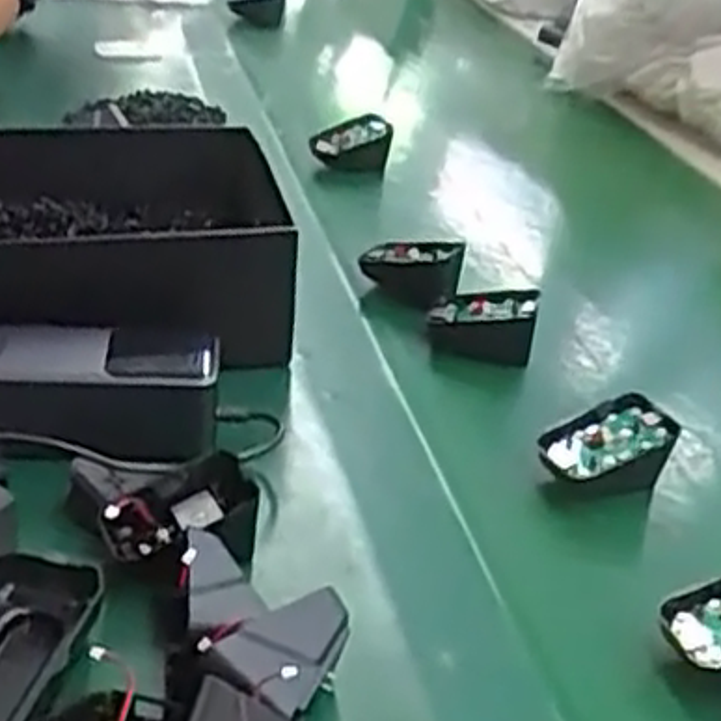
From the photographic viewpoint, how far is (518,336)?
74.1cm

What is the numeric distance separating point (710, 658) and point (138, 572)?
0.815 feet

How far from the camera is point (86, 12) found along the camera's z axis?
1429 mm

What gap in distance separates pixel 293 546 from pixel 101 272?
0.672 ft

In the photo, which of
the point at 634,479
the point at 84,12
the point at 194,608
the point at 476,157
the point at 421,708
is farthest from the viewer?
the point at 84,12

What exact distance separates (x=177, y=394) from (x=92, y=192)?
255 mm

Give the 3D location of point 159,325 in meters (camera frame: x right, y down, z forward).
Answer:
(-0.112, -0.020, 0.655)

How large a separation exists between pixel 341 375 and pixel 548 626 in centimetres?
20.5

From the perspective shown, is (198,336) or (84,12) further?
(84,12)

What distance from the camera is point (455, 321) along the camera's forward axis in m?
0.752

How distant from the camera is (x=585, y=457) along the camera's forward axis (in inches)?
24.94

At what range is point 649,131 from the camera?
4.403ft

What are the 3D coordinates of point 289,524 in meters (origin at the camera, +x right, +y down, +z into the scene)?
(-0.034, 0.078, 0.563)

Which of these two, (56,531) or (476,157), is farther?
(476,157)

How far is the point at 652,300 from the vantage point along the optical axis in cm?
105.0

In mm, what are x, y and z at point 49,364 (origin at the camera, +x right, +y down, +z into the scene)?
(-153, 2, 574)

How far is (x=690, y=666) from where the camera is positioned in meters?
0.517

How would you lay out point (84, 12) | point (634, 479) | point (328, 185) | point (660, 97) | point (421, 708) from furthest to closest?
point (84, 12) → point (660, 97) → point (328, 185) → point (634, 479) → point (421, 708)

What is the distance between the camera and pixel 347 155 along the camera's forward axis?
1038 mm

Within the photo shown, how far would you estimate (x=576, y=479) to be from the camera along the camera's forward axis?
24.85 inches

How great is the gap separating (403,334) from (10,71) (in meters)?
0.588

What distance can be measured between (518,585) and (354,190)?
50.7 centimetres
